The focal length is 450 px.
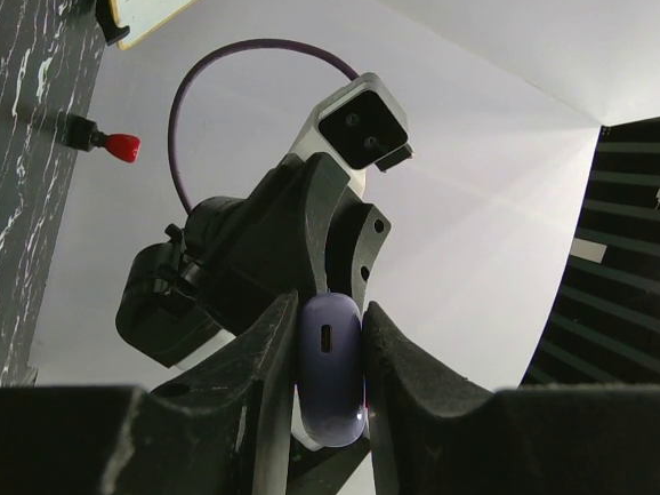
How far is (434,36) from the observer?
2.596 ft

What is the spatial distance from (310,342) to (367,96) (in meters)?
0.160

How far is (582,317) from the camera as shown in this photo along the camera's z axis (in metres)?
2.105

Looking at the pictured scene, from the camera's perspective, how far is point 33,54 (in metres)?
0.352

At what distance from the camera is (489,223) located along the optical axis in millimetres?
894

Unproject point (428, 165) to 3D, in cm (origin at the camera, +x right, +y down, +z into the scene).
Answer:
(18.4, -15.3, 83.0)

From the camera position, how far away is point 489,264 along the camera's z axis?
0.912 m

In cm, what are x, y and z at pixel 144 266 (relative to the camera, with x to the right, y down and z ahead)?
(-13.6, 1.4, 33.0)

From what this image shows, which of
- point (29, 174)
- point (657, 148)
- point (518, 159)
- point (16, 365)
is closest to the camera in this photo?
point (29, 174)

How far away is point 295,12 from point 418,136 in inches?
11.69

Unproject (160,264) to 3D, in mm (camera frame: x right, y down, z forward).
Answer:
(-123, 12, 326)

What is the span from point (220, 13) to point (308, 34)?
0.461 ft

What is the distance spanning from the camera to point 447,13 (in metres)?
0.728

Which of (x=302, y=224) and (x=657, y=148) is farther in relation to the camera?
(x=657, y=148)

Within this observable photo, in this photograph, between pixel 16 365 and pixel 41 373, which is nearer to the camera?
pixel 16 365

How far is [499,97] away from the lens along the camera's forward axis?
85.3cm

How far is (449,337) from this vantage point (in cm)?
91.7

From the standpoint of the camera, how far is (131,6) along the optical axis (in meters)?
0.490

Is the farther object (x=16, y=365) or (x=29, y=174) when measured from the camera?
(x=16, y=365)

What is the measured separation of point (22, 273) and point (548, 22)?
78.4 cm

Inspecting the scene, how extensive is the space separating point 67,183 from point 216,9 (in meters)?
0.336

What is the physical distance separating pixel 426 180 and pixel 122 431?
0.834 meters

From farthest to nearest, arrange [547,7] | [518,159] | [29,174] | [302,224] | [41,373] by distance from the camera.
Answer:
[518,159] → [41,373] → [547,7] → [29,174] → [302,224]
